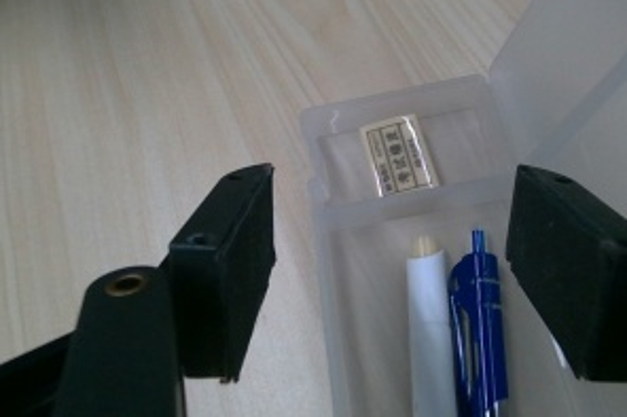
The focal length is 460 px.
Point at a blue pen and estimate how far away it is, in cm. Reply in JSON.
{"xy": [473, 284], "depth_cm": 14.7}
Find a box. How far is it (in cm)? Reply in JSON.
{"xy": [611, 102], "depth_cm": 11.7}
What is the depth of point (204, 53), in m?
0.223
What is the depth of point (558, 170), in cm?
14.1
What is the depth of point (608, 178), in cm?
12.0
